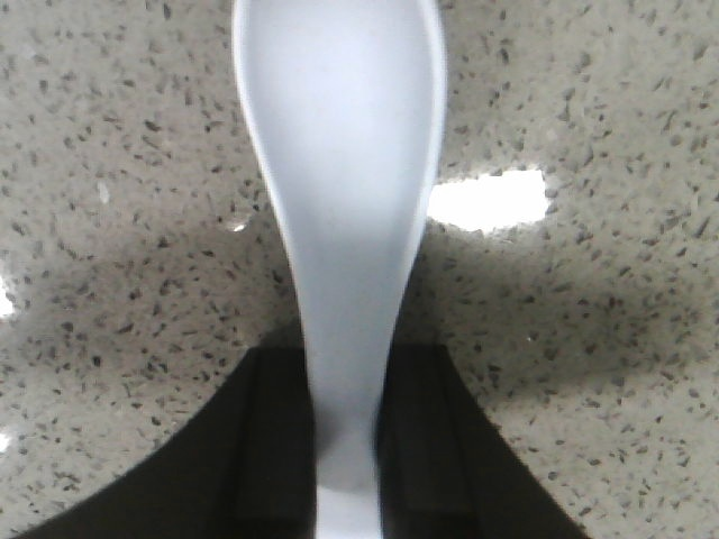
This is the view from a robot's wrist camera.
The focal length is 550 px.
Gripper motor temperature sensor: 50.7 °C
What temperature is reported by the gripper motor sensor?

The gripper motor sensor reports a temperature of 50.7 °C.

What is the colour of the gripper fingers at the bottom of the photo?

The gripper fingers are black.

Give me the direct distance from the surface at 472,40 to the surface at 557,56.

approx. 1.8 cm

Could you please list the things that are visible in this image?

The image shows a pale, spoon-like utensil, a pair of dark gripper fingers, and a speckled surface with bright reflections.

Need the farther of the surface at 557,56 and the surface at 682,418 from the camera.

the surface at 682,418

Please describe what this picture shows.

The picture shows a pale, smooth utensil resembling a spoon between dark gripper fingers, above a glossy speckled surface.

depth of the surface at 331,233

approx. 10.8 cm

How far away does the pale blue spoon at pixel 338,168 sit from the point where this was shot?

approx. 10.6 cm

